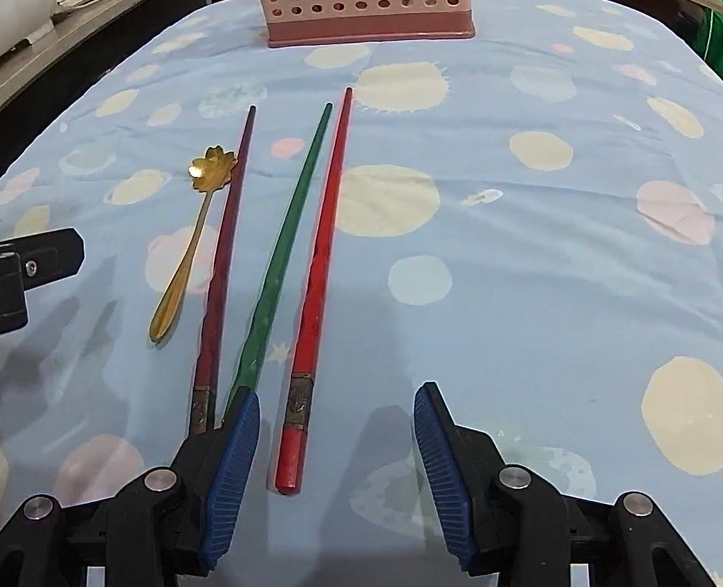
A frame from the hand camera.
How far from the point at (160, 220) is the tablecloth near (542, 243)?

18.7 cm

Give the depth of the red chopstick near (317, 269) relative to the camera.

17.2 cm

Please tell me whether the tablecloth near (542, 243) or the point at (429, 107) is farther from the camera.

the point at (429, 107)

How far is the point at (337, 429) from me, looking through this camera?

13.4 cm

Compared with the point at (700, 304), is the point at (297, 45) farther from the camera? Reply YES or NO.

YES

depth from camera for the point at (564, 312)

15.0 cm

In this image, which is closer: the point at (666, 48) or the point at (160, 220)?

the point at (160, 220)

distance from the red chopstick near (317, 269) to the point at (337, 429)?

6.6 cm

